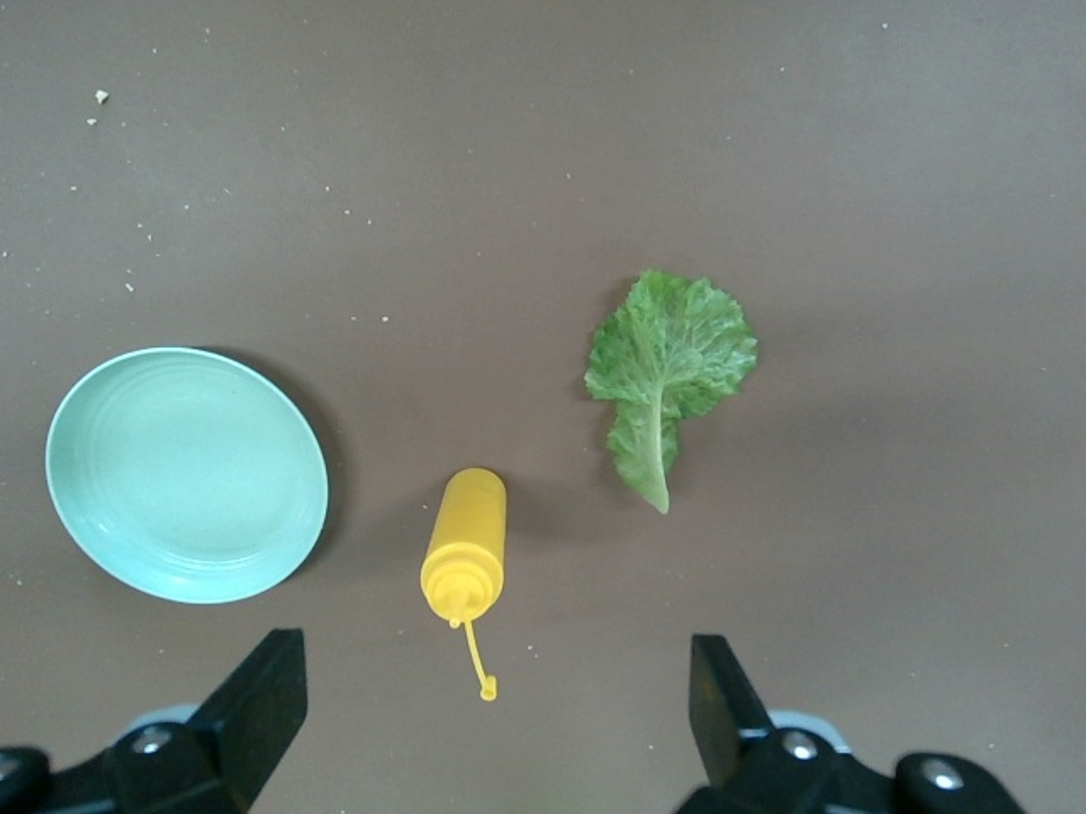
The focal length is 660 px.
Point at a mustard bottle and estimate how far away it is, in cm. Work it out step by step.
Location: (465, 555)
Edge pixels: (421, 581), (502, 584)
Apparent size = √((502 − 421)² + (584 − 581)²) = 81 px
Real size ≈ 4.6 cm
Distance from the camera = focal length × real size ÷ apparent size = 660 × 4.6 ÷ 81 = 37.5 cm
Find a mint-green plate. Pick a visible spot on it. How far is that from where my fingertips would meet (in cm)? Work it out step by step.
Where the fingertips would meet: pixel (504, 649), depth ≈ 16.4 cm
Mint-green plate: pixel (187, 473), depth ≈ 49.1 cm
Ahead = object depth − fingertip depth = 49.1 − 16.4 = 32.7 cm
Right of the fingertips ≈ -26.0 cm
Down from the fingertips ≈ -1.2 cm
Total distance = √(ahead² + right² + down²) = √(32.7² + (-26.0)² + (-1.2)²) = 41.8 cm
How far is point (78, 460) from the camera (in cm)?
47.4
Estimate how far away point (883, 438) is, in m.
0.512
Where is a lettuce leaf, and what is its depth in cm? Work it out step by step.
Location: (672, 351)
Edge pixels: (612, 453), (712, 287)
Apparent size = √((712 − 612)² + (453 − 287)²) = 194 px
Real size ≈ 13.9 cm
Distance from the camera = focal length × real size ÷ apparent size = 660 × 13.9 ÷ 194 = 47.3 cm
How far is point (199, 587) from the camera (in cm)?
50.2
